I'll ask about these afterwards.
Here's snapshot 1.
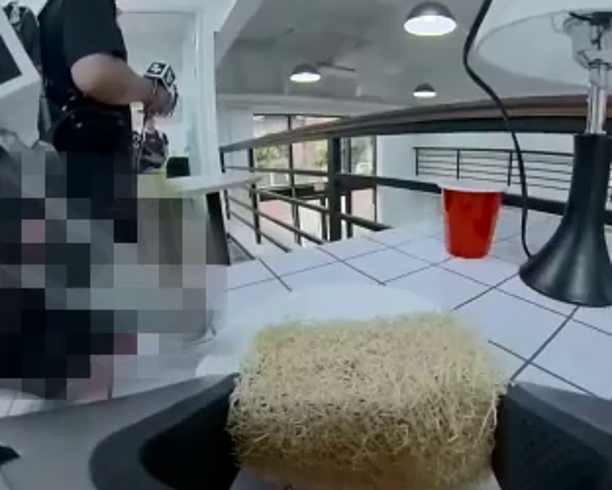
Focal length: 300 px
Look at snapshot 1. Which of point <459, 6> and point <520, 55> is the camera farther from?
point <459, 6>
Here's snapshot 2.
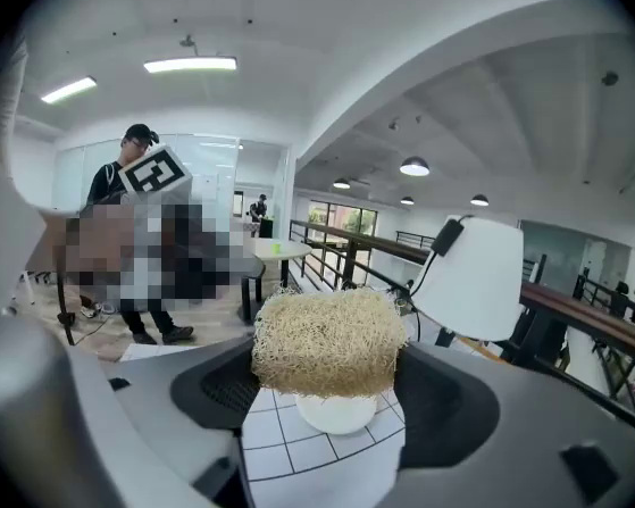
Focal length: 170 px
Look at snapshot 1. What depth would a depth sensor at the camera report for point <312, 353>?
about 0.08 m
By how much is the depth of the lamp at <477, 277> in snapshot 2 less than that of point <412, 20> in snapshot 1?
2.08 m
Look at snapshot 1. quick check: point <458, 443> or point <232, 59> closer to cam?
point <458, 443>
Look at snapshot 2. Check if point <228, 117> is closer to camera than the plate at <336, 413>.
nope
